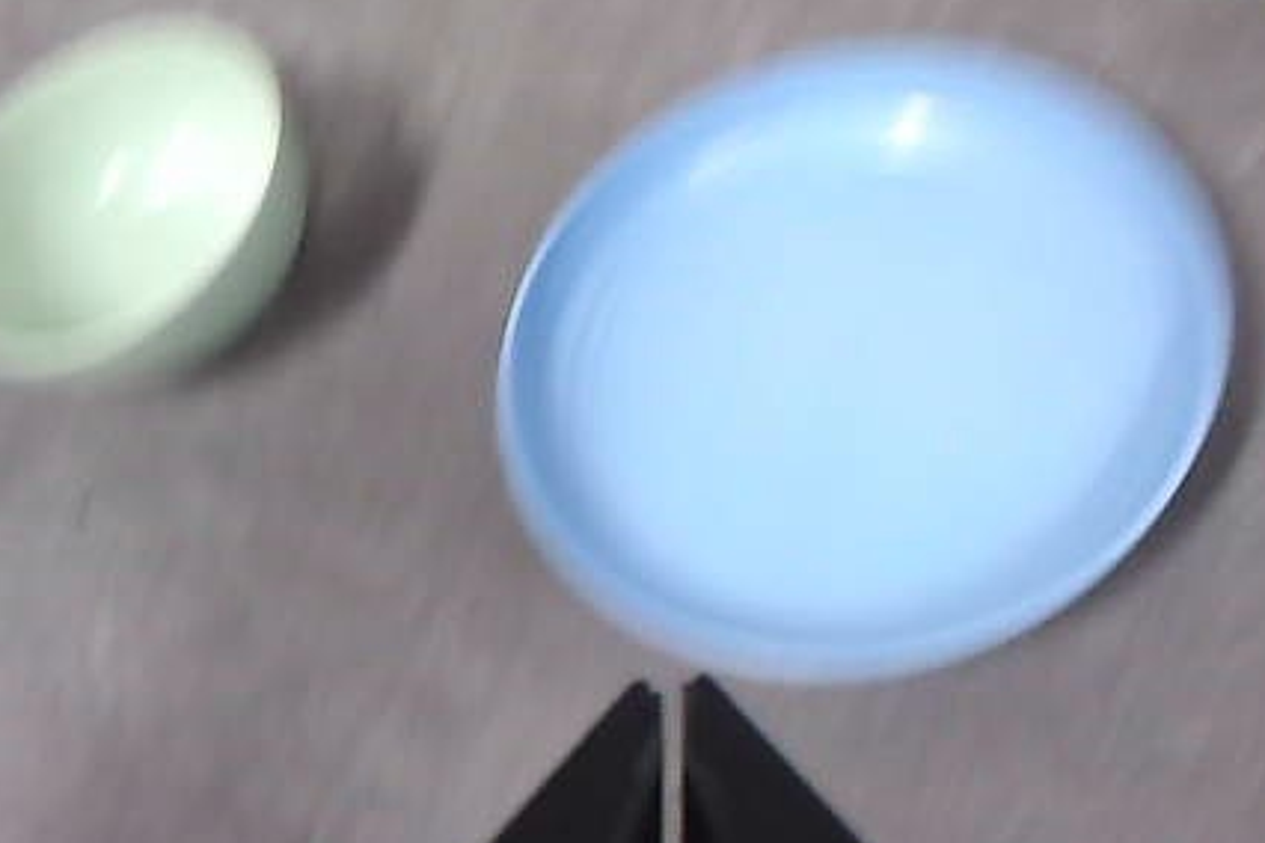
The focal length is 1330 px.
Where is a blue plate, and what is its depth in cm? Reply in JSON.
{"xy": [862, 369], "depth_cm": 39.1}
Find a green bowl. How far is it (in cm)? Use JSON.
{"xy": [117, 212], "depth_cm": 50.5}
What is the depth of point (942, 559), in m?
0.355
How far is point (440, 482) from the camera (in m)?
0.417
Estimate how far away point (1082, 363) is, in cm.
37.0
